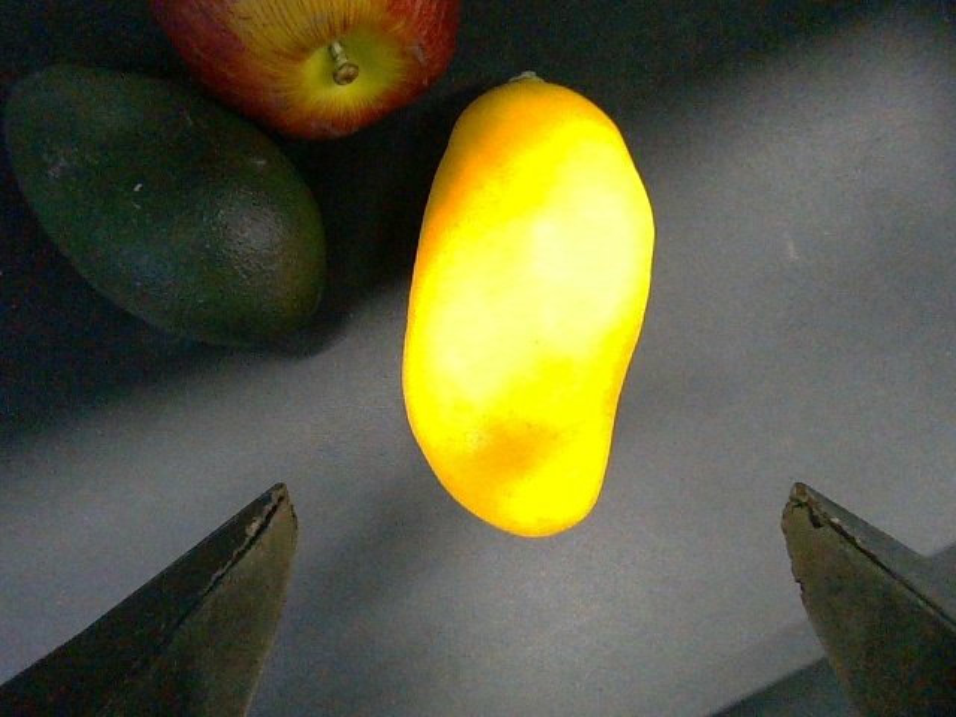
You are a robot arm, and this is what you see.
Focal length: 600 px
- how wide would u say the mango seen at column 528, row 298 is
In centimeters, please. A rough figure will do. Use a full sentence.
- For the mango seen at column 528, row 298, the width is 6 centimeters.
- Quick one: depth of the mango seen at column 528, row 298 in centimeters? A rough figure will do. Use a full sentence.
- The camera sees the mango seen at column 528, row 298 at a depth of 14 centimeters.
- Please estimate the real-world length of the mango seen at column 528, row 298, taking its longest visible dimension. In centimeters, please. A rough figure will do. Use a full sentence.
- The maximum extent of the mango seen at column 528, row 298 is roughly 11 centimeters.
- What's the distance to the apple seen at column 306, row 53 from the camera position in centimeters? A rough figure will do. Use a full sentence.
- Along the camera's viewing axis, the apple seen at column 306, row 53 is 14 centimeters out.
